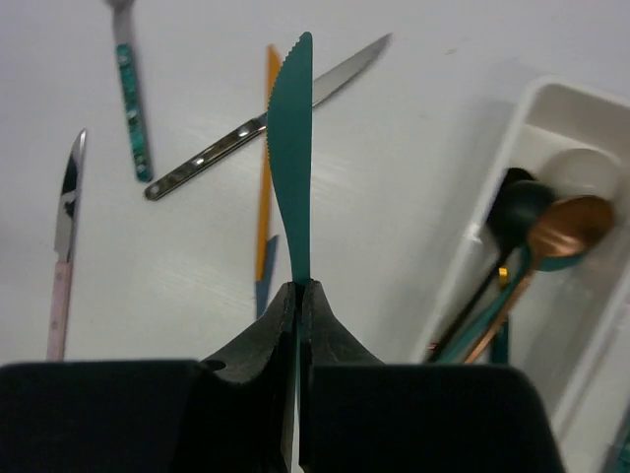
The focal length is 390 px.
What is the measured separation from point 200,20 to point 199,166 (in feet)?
0.391

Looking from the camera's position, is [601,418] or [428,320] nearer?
[428,320]

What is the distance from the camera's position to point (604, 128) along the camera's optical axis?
243 mm

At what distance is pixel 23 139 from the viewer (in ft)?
1.144

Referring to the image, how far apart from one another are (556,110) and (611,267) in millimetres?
103

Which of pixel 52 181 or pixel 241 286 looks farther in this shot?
pixel 52 181

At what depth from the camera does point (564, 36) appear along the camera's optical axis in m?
0.271

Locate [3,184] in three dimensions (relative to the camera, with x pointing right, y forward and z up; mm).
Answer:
(-289, 355, 50)

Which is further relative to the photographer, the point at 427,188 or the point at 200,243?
the point at 200,243

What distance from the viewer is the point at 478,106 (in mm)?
283

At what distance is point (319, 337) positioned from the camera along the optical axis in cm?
9.0

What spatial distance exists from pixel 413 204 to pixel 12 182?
359 mm

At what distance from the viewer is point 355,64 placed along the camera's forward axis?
296mm

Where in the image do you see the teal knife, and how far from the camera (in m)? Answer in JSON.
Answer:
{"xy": [292, 148], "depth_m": 0.138}

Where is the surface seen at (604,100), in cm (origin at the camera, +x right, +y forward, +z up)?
(16.1, 21.5, 7.8)

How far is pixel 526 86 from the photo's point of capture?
277 mm

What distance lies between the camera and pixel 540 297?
28.0cm

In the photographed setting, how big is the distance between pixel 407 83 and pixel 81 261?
0.315m
